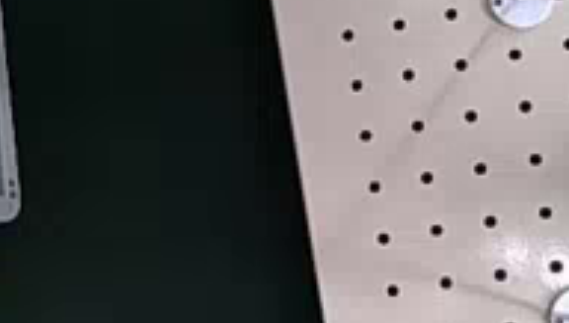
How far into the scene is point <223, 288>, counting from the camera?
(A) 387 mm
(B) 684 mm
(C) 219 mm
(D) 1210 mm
A
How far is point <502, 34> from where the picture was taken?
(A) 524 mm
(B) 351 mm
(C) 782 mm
B
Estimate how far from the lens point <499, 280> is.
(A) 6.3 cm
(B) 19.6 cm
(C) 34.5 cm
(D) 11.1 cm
C
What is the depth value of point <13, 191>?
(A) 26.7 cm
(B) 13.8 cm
A
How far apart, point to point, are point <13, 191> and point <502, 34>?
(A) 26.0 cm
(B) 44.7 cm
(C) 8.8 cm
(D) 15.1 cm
A
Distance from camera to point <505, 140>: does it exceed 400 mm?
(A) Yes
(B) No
B
